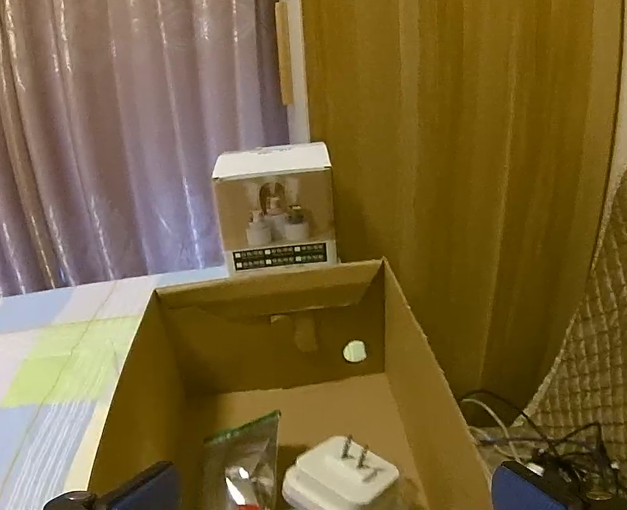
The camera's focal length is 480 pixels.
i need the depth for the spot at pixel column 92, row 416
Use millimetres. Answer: 464mm.
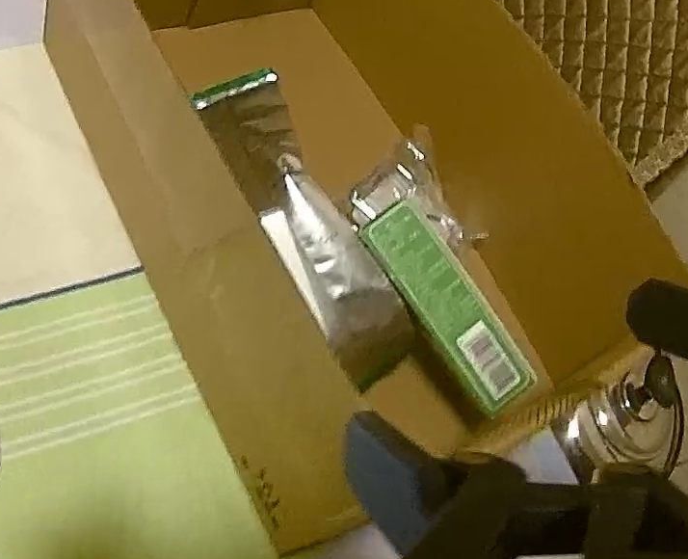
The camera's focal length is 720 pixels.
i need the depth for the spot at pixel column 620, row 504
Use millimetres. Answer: 90mm.
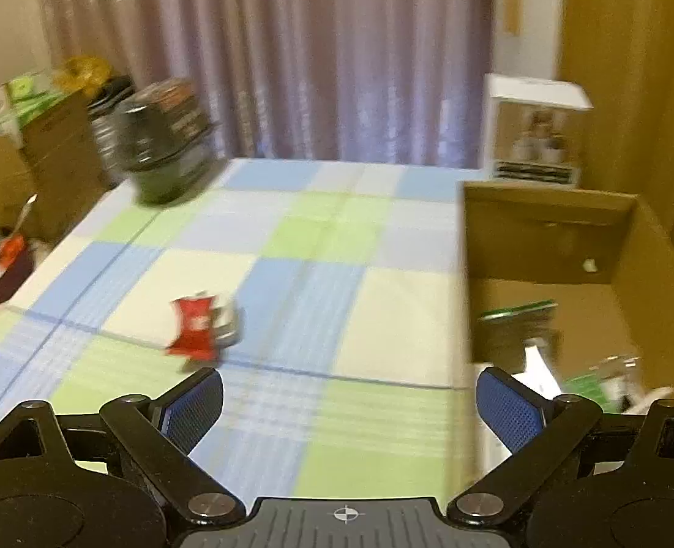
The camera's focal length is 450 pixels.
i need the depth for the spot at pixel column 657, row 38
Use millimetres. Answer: 529mm.
